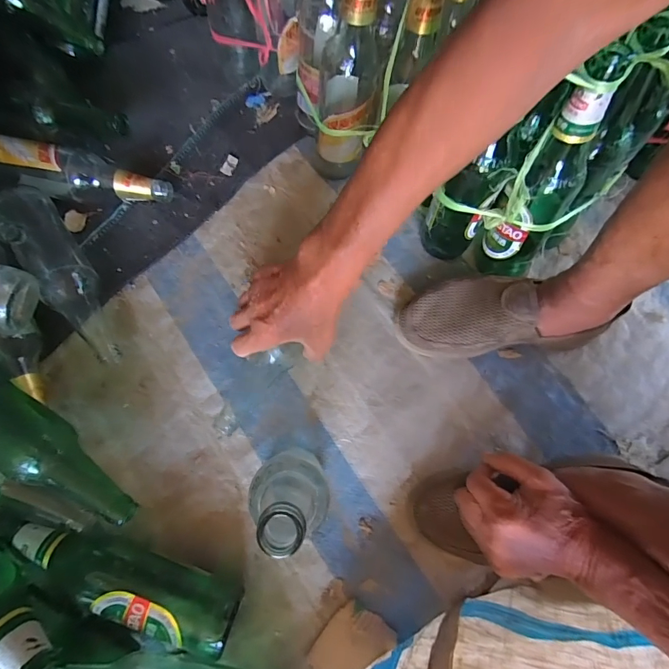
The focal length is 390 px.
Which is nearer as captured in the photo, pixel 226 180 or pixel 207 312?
pixel 207 312

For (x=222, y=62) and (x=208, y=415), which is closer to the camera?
(x=208, y=415)

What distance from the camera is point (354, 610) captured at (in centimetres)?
42.6

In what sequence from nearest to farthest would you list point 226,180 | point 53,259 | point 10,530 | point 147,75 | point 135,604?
point 135,604 → point 10,530 → point 53,259 → point 226,180 → point 147,75

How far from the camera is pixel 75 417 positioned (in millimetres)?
476

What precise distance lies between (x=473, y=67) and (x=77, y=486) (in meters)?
0.470

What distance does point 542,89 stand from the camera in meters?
0.270

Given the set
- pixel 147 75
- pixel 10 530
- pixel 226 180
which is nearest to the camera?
pixel 10 530

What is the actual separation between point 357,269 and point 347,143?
271 mm

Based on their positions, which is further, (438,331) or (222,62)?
(222,62)

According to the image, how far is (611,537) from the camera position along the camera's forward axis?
34.5 cm

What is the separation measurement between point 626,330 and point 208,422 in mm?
577

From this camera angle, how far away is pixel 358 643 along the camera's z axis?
1.372 ft

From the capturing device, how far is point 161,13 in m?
0.677

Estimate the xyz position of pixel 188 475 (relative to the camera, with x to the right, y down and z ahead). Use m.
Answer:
(-0.178, 0.172, 0.459)

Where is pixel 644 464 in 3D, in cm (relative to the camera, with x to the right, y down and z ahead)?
(39.6, 16.7, 50.5)

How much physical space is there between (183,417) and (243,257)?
0.234m

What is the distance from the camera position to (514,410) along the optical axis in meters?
0.505

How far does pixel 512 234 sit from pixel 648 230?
14.9 centimetres

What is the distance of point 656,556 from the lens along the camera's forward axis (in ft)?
1.013

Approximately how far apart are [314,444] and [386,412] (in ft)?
0.320

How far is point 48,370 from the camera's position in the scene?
49.0 centimetres

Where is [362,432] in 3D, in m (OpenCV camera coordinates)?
(0.034, 0.121, 0.473)
